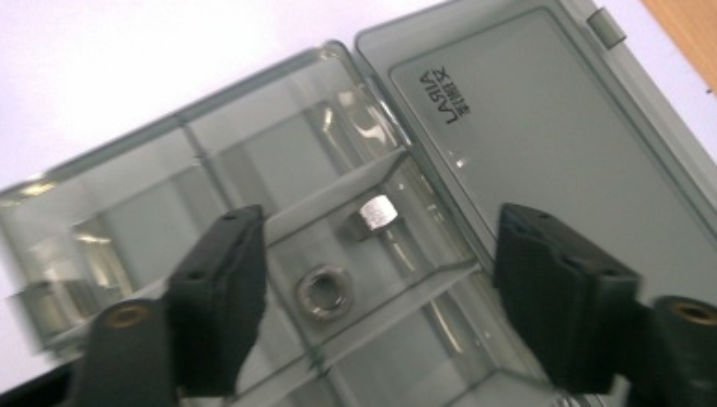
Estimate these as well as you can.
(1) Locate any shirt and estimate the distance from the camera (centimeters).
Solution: I don't see any shirt in this image.
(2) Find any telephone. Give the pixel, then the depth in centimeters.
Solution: I can't spot any telephone.
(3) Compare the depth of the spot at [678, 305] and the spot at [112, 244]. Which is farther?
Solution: The spot at [112, 244] is further.
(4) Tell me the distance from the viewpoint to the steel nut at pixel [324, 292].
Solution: Estimated at 16.2 cm.
